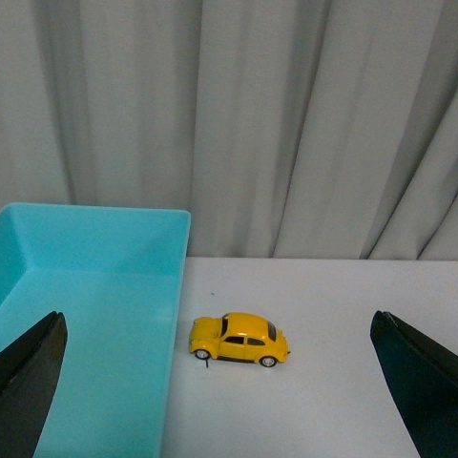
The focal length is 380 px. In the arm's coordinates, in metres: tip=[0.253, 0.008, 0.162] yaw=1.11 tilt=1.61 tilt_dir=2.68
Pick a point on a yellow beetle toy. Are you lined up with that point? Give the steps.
Yellow beetle toy: at (239, 341)
Going straight down, the gripper lands: below the image
Offset right in the image ≈ 0.059 m
Offset up in the image ≈ 0.219 m
Image right, in the arm's axes = (cos(yaw), sin(yaw)) = (cos(1.11), sin(1.11)) = (0.445, 0.896)
Image up, in the arm's axes = (-sin(yaw), cos(yaw)) = (-0.896, 0.445)
Move = offset right × image right + offset up × image up = 0.059 × (0.445, 0.896) + 0.219 × (-0.896, 0.445) = (-0.170, 0.150) m
New position = tip + move = (0.253, 0.008) + (-0.170, 0.150) = (0.083, 0.158) m
Length of the move = √((-0.170)² + 0.150²) = 0.227 m
Lined up (within 0.02 m)? 0.227 ≥ 0.02, so no
